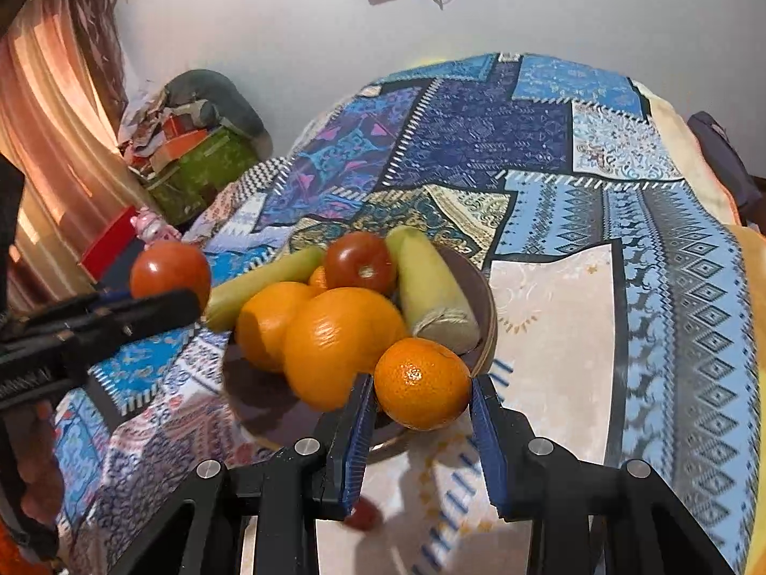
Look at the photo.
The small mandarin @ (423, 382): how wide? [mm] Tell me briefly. The small mandarin @ (423, 382) is roughly 34 mm across.
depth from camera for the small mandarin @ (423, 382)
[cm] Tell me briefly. From the lens, the small mandarin @ (423, 382) is about 10.6 cm away.
